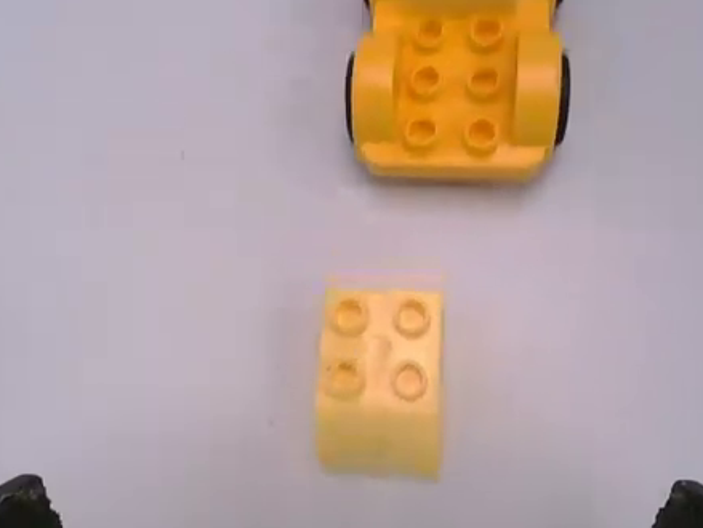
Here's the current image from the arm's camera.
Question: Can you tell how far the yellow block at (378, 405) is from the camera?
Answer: Estimated at 15 cm.

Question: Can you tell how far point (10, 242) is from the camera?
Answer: Estimated at 21 cm.

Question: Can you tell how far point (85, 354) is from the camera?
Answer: Estimated at 19 cm.

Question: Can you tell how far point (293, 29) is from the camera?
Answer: Estimated at 22 cm.

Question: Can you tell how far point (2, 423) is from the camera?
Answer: Estimated at 19 cm.

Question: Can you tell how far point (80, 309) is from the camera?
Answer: Estimated at 20 cm.

